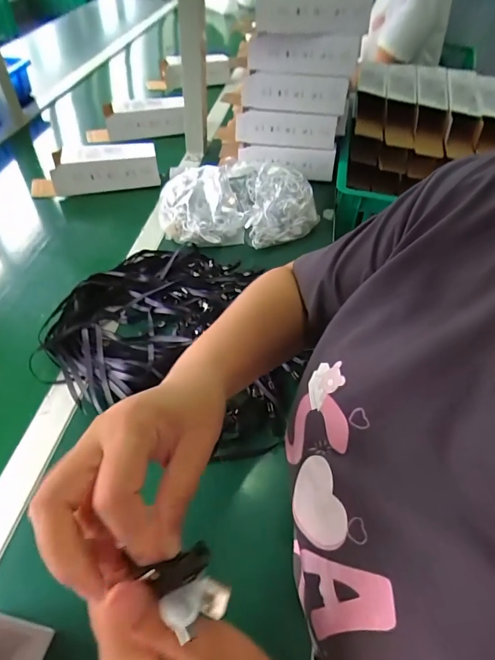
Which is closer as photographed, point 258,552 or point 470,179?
point 470,179

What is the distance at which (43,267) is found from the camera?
631mm

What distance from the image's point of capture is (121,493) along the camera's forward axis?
17.9 centimetres

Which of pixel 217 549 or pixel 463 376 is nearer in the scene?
pixel 463 376

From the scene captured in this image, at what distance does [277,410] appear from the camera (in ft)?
1.57

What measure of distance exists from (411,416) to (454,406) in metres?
0.02

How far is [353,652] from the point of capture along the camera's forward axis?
205mm

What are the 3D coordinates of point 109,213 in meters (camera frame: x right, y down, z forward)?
(-0.264, -0.222, 0.746)

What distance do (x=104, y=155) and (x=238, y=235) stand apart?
12.37 inches

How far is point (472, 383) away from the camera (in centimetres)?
20.7

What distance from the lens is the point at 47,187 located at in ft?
2.43

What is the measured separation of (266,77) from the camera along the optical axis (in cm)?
68.8

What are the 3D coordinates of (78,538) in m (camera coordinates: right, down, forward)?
(-0.078, 0.096, 0.179)

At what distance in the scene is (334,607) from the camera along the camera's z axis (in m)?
0.22

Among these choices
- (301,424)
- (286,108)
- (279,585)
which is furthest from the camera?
(286,108)

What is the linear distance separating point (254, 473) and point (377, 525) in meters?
0.23

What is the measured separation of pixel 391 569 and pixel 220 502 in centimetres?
25.3

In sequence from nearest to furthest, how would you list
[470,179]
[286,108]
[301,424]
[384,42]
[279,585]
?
[470,179] → [301,424] → [279,585] → [286,108] → [384,42]

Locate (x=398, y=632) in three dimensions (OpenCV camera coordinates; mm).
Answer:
(74, 148, 191)

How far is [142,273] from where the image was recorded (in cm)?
59.7

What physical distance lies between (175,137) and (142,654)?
0.99m

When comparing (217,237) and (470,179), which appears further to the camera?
(217,237)

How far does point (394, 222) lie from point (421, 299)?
73 millimetres
